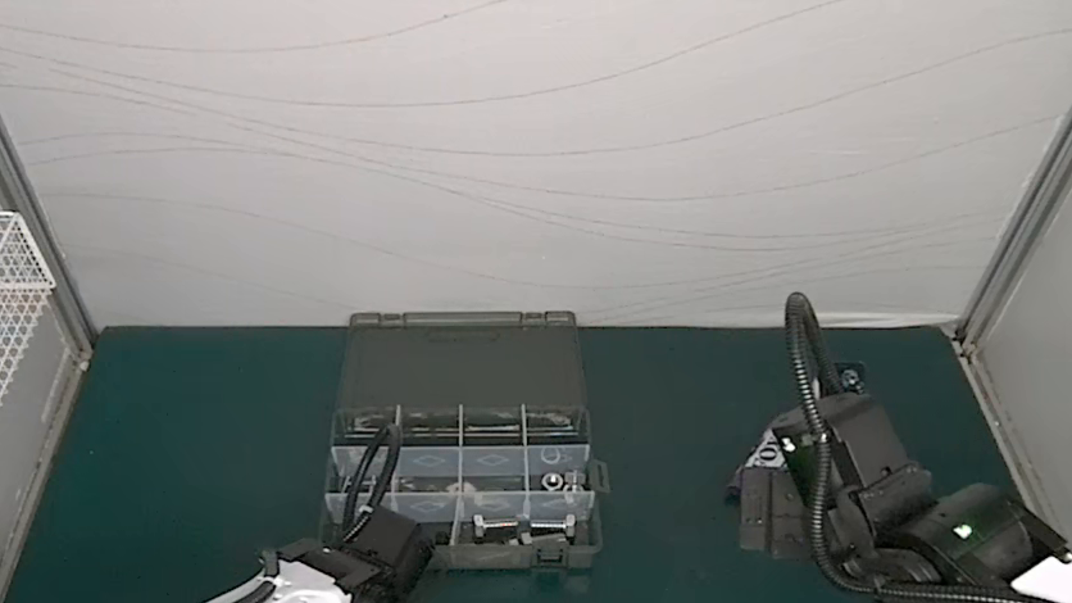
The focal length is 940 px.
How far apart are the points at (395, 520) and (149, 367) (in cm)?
59.2
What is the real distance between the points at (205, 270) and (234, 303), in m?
0.065
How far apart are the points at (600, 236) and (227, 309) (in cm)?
50.2
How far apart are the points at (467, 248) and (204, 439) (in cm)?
39.3
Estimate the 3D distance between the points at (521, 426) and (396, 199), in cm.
30.9
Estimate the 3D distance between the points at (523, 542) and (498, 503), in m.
0.055
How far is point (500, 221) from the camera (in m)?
1.139
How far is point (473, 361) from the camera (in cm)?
118.9
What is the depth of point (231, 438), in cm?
109.0
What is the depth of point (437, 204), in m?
1.115
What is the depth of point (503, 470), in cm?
106.9
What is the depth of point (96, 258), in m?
1.179
